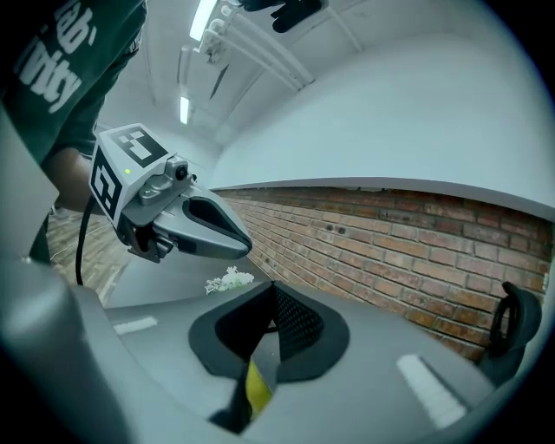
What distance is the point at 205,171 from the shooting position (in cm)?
383.0

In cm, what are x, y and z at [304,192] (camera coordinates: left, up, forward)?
(-20.0, 18.7, 89.1)

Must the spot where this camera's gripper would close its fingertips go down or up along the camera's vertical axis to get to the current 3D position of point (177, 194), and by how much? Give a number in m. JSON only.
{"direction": "up", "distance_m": 0.081}

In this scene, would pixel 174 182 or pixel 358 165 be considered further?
pixel 358 165

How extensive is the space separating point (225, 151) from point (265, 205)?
3126mm

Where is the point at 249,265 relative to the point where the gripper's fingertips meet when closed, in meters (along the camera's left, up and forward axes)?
(0.192, -0.297, 0.838)

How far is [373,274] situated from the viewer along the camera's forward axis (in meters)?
0.45

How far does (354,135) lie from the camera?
55.3cm

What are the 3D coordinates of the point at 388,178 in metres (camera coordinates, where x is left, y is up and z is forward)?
(-0.431, 0.156, 0.400)

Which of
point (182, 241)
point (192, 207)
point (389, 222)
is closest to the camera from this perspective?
point (182, 241)

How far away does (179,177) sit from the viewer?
13.1cm

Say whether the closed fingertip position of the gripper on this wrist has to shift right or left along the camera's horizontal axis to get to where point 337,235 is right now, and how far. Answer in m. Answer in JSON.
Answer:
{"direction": "right", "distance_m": 0.320}

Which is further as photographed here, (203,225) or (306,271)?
(306,271)

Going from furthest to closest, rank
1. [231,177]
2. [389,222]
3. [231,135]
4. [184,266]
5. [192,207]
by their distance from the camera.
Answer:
[231,135]
[231,177]
[184,266]
[389,222]
[192,207]

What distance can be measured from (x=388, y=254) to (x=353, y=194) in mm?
336

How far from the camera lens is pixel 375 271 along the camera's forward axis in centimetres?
44.6

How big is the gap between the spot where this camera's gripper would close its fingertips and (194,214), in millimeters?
126

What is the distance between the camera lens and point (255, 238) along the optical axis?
3.856 feet

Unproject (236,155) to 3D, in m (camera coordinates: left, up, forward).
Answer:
(0.707, 1.133, 2.168)

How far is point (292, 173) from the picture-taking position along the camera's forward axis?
0.84m

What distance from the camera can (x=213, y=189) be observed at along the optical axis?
2871 mm

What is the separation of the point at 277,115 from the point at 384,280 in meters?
1.89

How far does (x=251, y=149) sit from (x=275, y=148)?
65.8cm

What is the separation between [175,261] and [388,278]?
0.98 m

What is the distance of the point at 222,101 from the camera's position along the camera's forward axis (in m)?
2.33

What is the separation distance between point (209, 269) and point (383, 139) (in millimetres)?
1074

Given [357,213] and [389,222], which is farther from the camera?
[357,213]
